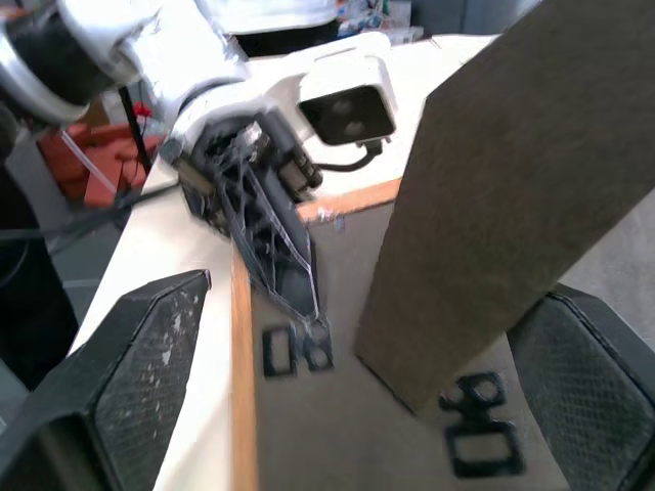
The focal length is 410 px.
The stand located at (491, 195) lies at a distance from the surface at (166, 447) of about 8 cm.
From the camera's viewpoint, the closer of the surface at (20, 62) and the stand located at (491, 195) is the stand located at (491, 195).
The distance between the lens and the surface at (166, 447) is 8 cm.
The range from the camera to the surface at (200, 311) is 10 cm.
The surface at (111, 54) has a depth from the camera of 22 cm.
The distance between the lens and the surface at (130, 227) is 29 cm.
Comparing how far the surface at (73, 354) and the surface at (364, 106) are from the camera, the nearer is the surface at (73, 354).
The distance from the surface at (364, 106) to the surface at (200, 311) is 12 cm.
